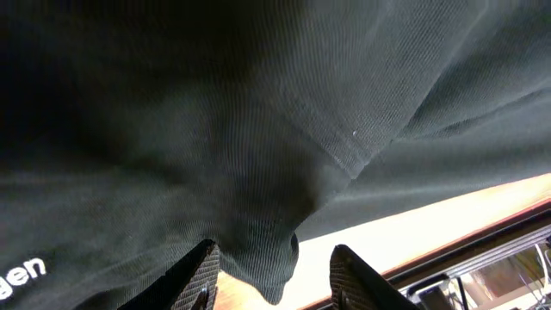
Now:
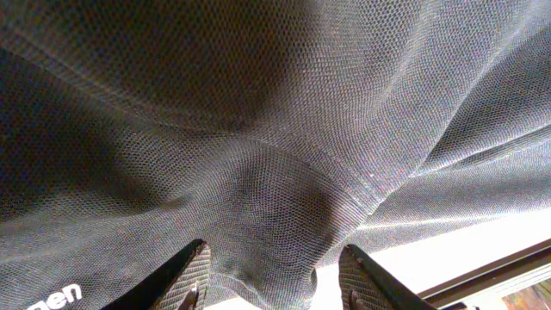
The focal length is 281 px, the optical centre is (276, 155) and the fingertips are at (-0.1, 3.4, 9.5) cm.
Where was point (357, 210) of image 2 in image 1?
[340, 173]
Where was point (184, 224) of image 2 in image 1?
[155, 191]
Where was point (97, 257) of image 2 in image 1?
[60, 228]
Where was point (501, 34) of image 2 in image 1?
out of view
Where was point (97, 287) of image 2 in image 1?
[63, 261]
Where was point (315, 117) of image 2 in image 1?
[292, 59]
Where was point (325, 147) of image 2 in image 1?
[303, 97]
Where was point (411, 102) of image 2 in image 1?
[399, 49]
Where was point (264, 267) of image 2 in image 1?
[241, 234]
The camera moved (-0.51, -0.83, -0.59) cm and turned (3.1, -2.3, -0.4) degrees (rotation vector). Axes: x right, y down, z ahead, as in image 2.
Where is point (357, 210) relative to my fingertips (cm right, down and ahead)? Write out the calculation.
Same point in image 1: (340, 173)
Lens distortion: small
With the camera's turn undone = (340, 173) rotated by (-3.1, 2.3, 0.4) degrees = (352, 189)
Shift in y = 189 − 210 = -21 px
Pixels from centre = 189 − 155 = 34 px
Depth = (focal length × move down − pixels from centre × move ahead) ÷ shift = (281 × (-0.83) − 34 × (-0.59)) ÷ (-21) = (-233.23 − (-20.06)) ÷ (-21) = -213.17 ÷ (-21) = 10.2 cm
Right of the camera = (x − centre x) × depth ÷ focal length = (357 − 276) × 10.2 ÷ 281 = 2.9 cm
Down from the camera = (y − centre y) × depth ÷ focal length = (210 − 155) × 10.2 ÷ 281 = 2.0 cm
From the fingertips = (right, down, depth) − fingertips = (2.9, 2.0, 10.2) − (-0.1, 3.4, 9.5) = (3.0, -1.4, 0.7) cm
Is that point where the fingertips would close? maybe
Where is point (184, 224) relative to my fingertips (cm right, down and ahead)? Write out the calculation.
Same point in image 1: (155, 191)
Lens distortion: small
With the camera's turn undone = (155, 191) rotated by (-3.1, 2.3, 0.4) degrees = (167, 205)
Shift in y = 205 − 224 = -19 px
Pixels from centre = 205 − 155 = 50 px
Depth = (focal length × move down − pixels from centre × move ahead) ÷ shift = (281 × (-0.83) − 50 × (-0.59)) ÷ (-19) = (-233.23 − (-29.5)) ÷ (-19) = -203.73 ÷ (-19) = 10.7 cm
Right of the camera = (x − centre x) × depth ÷ focal length = (184 − 276) × 10.7 ÷ 281 = -3.5 cm
Down from the camera = (y − centre y) × depth ÷ focal length = (224 − 155) × 10.7 ÷ 281 = 2.6 cm
From the fingertips = (right, down, depth) − fingertips = (-3.5, 2.6, 10.7) − (-0.1, 3.4, 9.5) = (-3.4, -0.8, 1.2) cm
Is that point where the fingertips would close? maybe
